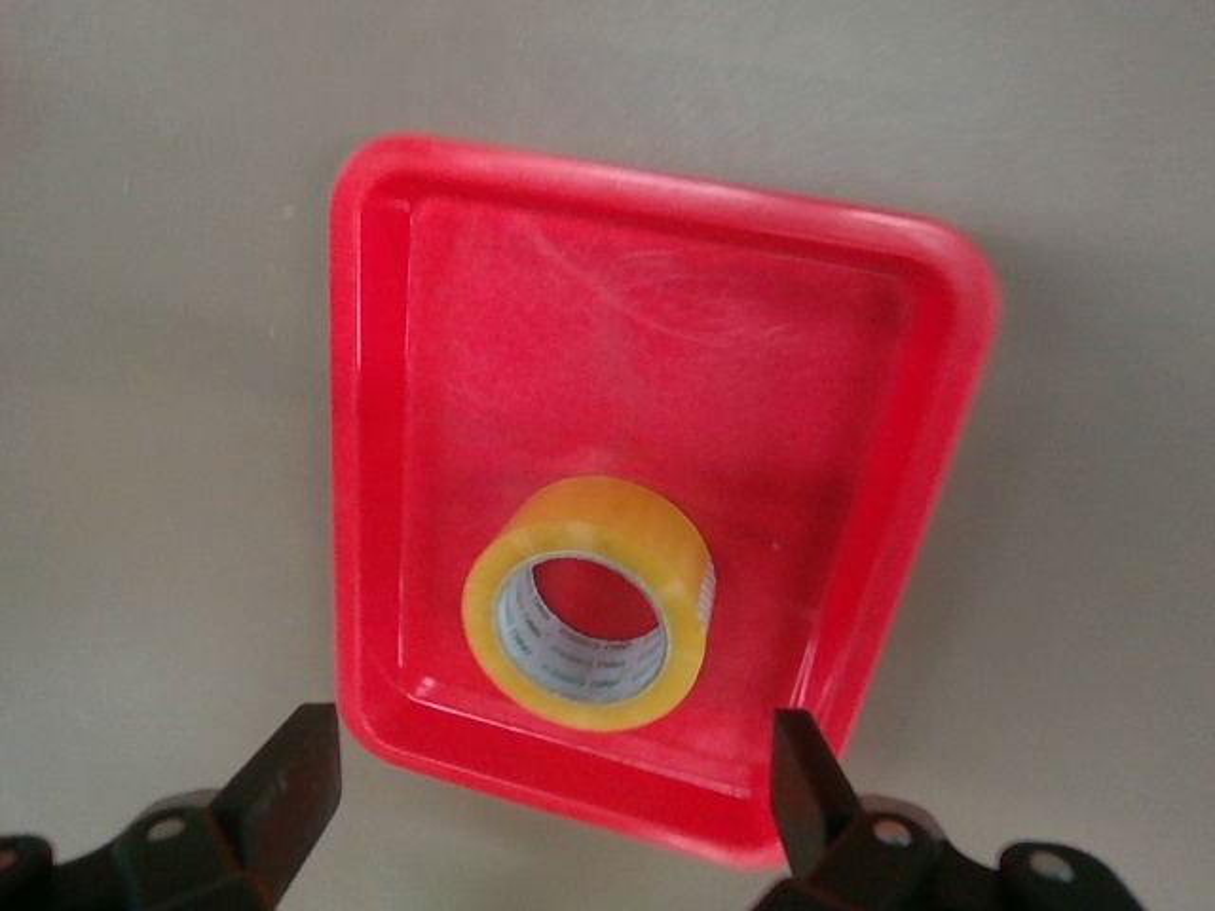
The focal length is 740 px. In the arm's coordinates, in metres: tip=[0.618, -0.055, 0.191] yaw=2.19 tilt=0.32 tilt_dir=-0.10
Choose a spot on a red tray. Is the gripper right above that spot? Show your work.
Red tray: pixel (756, 355)
Going straight down, the gripper lands at: (673, 443)
Gap right in the picture ≈ 0.036 m
Gap up in the picture ≈ 0.043 m
Picture right, in the arm's axes = (cos(yaw), sin(yaw)) = (cos(2.19), sin(2.19)) = (-0.580, 0.814)
Picture up, in the arm's axes = (-sin(yaw), cos(yaw)) = (-0.814, -0.580)
Move = gap right × picture right + gap up × picture up = 0.036 × (-0.580, 0.814) + 0.043 × (-0.814, -0.580) = (-0.056, 0.004) m
Goal = tip + move = (0.618, -0.055) + (-0.056, 0.004) = (0.562, -0.051) m
Length of the move = √((-0.056)² + 0.004²) = 0.056 m
Lined up (within 0.02 m)? 0.056 ≥ 0.02, so no
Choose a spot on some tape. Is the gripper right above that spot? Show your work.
Tape: pixel (579, 682)
Going straight down, the gripper lands at: (673, 443)
Gap right in the picture ≈ -0.040 m
Gap up in the picture ≈ -0.114 m
Picture right, in the arm's axes = (cos(yaw), sin(yaw)) = (cos(2.19), sin(2.19)) = (-0.580, 0.814)
Picture up, in the arm's axes = (-sin(yaw), cos(yaw)) = (-0.814, -0.580)
Move = gap right × picture right + gap up × picture up = -0.040 × (-0.580, 0.814) + (-0.114) × (-0.814, -0.580) = (0.116, 0.034) m
Goal = tip + move = (0.618, -0.055) + (0.116, 0.034) = (0.734, -0.021) m
Length of the move = √(0.116² + 0.034²) = 0.121 m
Lined up (within 0.02 m)? 0.121 ≥ 0.02, so no
